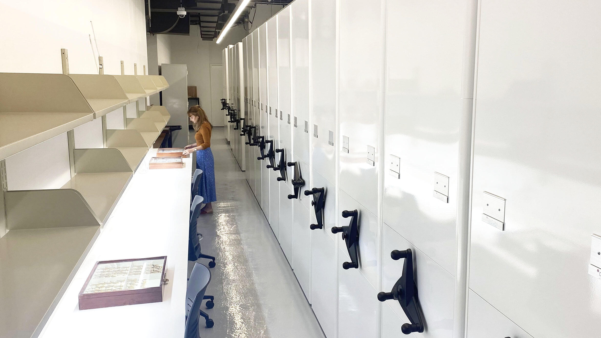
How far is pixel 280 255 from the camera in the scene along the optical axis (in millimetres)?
4551

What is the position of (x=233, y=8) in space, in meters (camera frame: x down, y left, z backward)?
(-3.27, 1.36, -8.74)

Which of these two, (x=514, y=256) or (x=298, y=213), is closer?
(x=514, y=256)

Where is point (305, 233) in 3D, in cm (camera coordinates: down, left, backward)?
(52, -4, -346)

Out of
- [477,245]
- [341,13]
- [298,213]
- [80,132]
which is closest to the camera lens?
[477,245]

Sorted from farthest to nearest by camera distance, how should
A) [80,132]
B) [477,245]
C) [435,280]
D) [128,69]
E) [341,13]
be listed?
[128,69]
[80,132]
[341,13]
[435,280]
[477,245]

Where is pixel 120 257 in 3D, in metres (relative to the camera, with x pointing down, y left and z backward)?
(0.55, 1.11, -2.66)

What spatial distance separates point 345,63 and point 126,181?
1271 mm

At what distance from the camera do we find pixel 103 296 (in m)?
2.10

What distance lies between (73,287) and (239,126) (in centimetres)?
626

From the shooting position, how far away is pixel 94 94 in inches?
86.8

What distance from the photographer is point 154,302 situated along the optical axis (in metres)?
2.17

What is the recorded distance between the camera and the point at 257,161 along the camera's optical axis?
19.7 feet

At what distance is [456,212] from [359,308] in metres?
1.09

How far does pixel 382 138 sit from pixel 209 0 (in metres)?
7.19

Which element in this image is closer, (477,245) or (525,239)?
(525,239)

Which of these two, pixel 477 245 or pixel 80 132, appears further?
pixel 80 132

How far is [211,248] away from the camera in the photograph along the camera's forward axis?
15.6ft

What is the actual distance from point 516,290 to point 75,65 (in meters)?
2.64

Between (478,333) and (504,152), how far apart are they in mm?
539

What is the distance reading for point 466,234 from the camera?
1.30 metres

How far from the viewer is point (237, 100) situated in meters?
8.49

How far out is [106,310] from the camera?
2.08 metres
